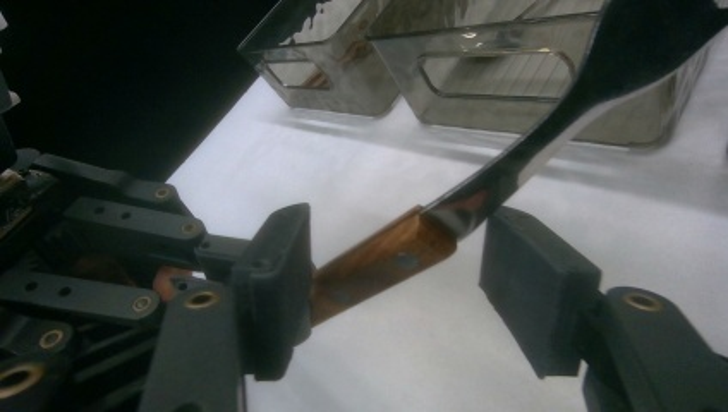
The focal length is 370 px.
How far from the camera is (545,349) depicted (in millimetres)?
71

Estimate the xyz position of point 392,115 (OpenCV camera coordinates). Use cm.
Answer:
(2.3, -7.1, 29.6)

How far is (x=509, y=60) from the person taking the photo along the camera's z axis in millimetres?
257

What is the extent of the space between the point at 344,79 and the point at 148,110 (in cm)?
32.1

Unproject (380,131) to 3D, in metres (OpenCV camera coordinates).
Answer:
(0.013, -0.059, 0.294)

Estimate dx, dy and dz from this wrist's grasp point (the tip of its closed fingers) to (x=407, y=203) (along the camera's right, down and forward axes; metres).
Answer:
(0.019, -0.008, 0.124)

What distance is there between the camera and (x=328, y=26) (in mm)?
414

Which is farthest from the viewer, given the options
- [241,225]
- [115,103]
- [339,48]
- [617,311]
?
[115,103]

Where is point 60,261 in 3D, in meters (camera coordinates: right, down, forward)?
(-0.107, 0.020, 0.131)

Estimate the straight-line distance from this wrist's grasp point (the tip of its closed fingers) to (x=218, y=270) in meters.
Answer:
0.059

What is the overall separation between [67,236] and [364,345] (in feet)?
0.453

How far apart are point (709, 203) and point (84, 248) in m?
0.242

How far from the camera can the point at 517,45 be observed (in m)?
0.164

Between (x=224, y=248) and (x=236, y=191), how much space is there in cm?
24.6

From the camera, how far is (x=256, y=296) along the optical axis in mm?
67

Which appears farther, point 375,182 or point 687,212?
point 375,182

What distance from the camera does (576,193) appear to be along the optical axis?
0.599 feet

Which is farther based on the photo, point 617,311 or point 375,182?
point 375,182

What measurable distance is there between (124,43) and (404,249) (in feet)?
1.628

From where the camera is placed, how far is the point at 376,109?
0.975ft

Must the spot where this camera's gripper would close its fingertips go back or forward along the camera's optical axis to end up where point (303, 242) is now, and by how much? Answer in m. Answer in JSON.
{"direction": "back", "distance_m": 0.025}

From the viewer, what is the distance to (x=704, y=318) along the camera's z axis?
132 mm

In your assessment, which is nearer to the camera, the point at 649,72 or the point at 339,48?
the point at 649,72

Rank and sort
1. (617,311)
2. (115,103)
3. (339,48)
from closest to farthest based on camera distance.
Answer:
1. (617,311)
2. (339,48)
3. (115,103)

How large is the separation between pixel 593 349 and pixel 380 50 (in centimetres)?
20.0

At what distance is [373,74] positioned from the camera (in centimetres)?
28.0

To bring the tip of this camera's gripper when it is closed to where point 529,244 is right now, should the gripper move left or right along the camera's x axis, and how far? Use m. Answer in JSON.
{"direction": "right", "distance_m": 0.024}
